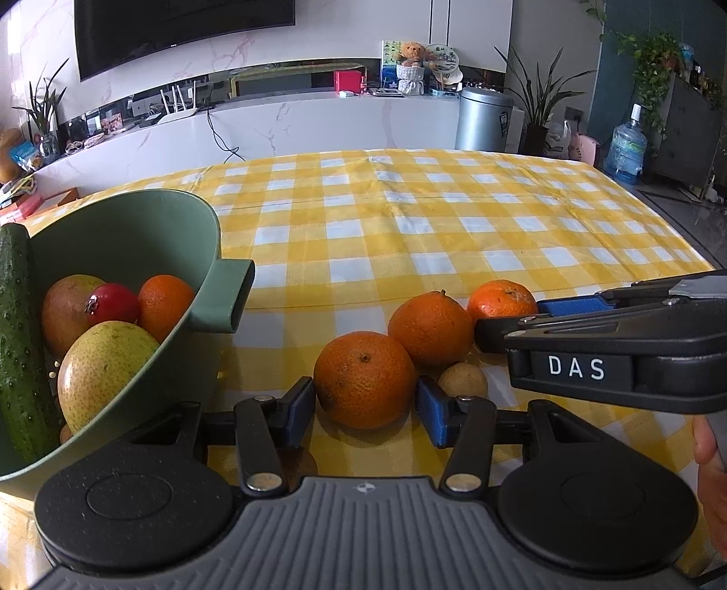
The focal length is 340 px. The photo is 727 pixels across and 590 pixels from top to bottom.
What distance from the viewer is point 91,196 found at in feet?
1.274

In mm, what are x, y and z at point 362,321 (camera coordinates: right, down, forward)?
(-2, 11, 209)

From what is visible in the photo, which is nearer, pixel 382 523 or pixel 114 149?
pixel 382 523

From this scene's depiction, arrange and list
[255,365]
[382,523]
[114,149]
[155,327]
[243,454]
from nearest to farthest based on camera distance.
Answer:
[382,523] → [243,454] → [155,327] → [255,365] → [114,149]

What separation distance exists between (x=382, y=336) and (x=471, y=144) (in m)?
1.521

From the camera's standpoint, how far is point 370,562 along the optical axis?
0.127 ft

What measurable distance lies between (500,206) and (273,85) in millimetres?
1668

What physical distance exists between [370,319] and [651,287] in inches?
6.43

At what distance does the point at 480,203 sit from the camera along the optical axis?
0.335 m

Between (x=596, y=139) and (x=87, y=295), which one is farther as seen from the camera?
(x=596, y=139)

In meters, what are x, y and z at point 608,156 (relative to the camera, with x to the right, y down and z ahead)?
(1.718, -1.036, 1.773)

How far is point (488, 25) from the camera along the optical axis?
1318mm

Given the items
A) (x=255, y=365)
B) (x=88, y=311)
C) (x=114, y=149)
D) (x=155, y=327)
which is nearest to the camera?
(x=88, y=311)

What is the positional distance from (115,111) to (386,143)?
5.160 ft

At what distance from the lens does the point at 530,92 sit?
145.3cm

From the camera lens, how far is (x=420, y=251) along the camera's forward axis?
0.266 m

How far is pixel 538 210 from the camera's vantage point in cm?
33.0

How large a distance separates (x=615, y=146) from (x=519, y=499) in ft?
8.486

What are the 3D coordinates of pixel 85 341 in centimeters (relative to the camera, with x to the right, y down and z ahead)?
(-12.2, 1.7, 11.0)

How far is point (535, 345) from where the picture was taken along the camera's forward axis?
0.381 ft

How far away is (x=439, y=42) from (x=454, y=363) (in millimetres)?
1918

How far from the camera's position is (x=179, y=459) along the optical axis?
61mm

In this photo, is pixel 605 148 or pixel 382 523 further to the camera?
pixel 605 148
